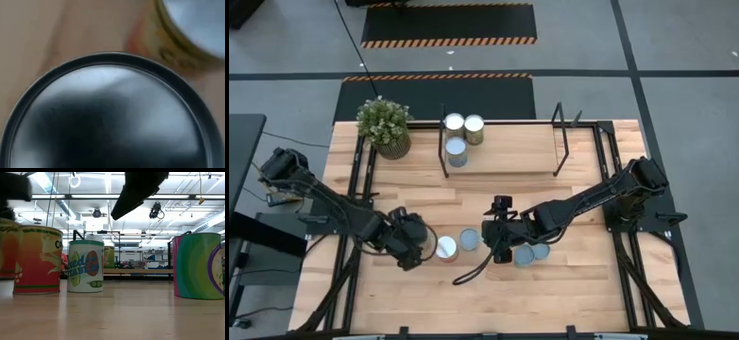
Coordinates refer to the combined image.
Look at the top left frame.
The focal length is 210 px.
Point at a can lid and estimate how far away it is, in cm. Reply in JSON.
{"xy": [111, 141], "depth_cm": 6.4}
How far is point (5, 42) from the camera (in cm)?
18.8
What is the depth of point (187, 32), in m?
0.086
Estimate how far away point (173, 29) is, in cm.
9.1
